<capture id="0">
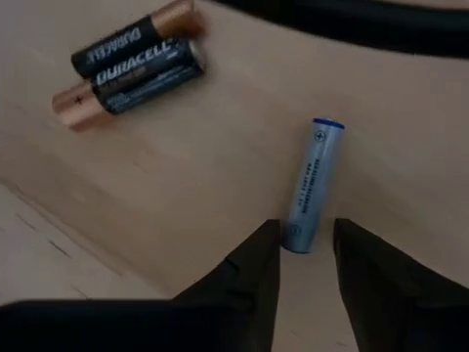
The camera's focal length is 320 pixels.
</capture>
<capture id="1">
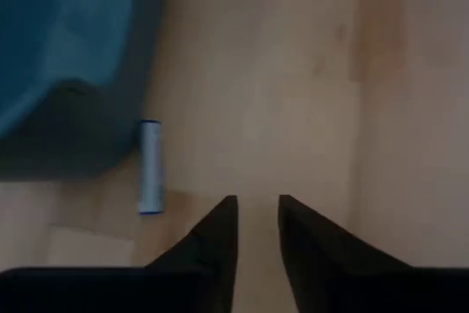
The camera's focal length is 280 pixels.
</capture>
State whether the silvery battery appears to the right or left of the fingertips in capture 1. left
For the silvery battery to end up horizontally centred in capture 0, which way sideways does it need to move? left
